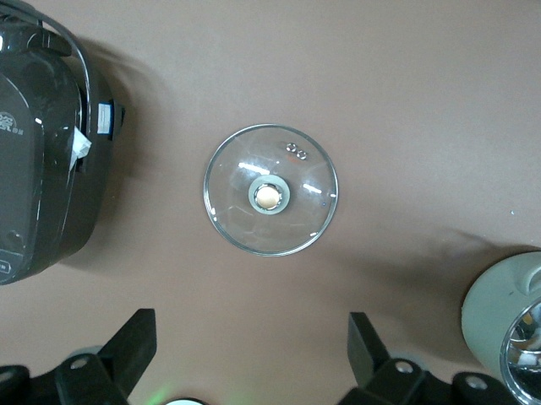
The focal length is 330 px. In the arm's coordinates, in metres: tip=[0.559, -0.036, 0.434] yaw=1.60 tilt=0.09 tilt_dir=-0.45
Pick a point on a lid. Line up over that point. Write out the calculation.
Lid: pixel (271, 187)
Going straight down, the gripper lands at: (277, 203)
Gap right in the image ≈ -0.008 m
Gap up in the image ≈ 0.026 m
Image right, in the arm's axes = (cos(yaw), sin(yaw)) = (cos(1.60), sin(1.60)) = (-0.029, 1.000)
Image up, in the arm's axes = (-sin(yaw), cos(yaw)) = (-1.000, -0.029)
Move = gap right × image right + gap up × image up = -0.008 × (-0.029, 1.000) + 0.026 × (-1.000, -0.029) = (-0.026, -0.009) m
New position = tip + move = (0.559, -0.036) + (-0.026, -0.009) = (0.533, -0.045) m
Distance to move = √((-0.026)² + (-0.009)²) = 0.028 m
Lined up to begin with (within 0.02 m)? 0.028 ≥ 0.02, so no
